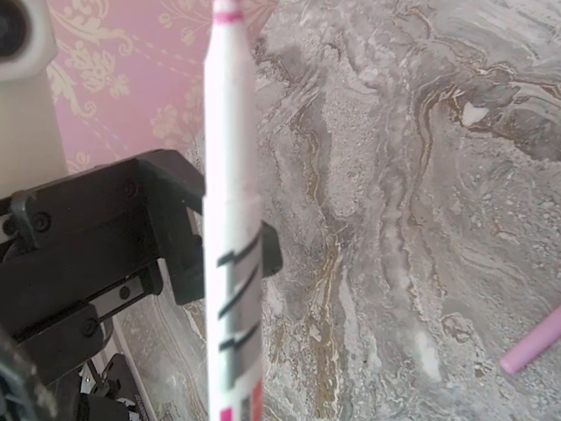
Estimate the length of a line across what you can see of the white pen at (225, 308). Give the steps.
Actual span ≈ 1.0 cm
Edges: (205, 309), (261, 308)
Span in the image = sqrt((261 - 205)^2 + (309 - 308)^2) = 56 px
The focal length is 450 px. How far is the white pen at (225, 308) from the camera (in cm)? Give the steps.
Depth = focal length * actual span / span in the image = 450 * 1.0 / 56 = 8.0 cm
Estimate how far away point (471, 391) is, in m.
0.279
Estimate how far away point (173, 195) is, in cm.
19.1
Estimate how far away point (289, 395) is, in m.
0.372
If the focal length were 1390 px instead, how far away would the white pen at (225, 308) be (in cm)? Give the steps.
Depth = focal length * actual span / span in the image = 1390 * 1.0 / 56 = 24.8 cm
